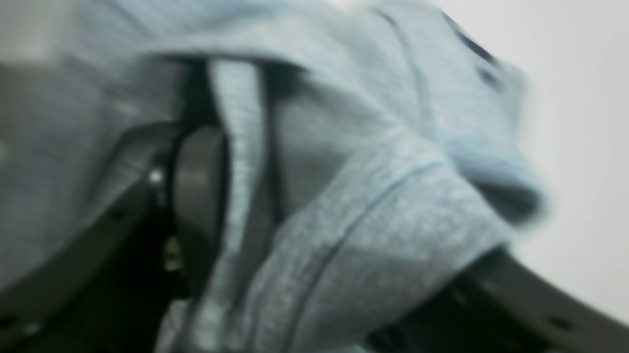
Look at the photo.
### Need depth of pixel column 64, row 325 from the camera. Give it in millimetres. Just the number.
57

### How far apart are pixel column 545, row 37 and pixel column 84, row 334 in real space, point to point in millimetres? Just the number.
223

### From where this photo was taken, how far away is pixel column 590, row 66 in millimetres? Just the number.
207

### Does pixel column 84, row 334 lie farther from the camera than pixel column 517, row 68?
no

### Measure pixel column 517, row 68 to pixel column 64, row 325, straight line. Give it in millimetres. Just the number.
210

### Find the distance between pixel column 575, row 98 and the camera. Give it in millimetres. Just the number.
208

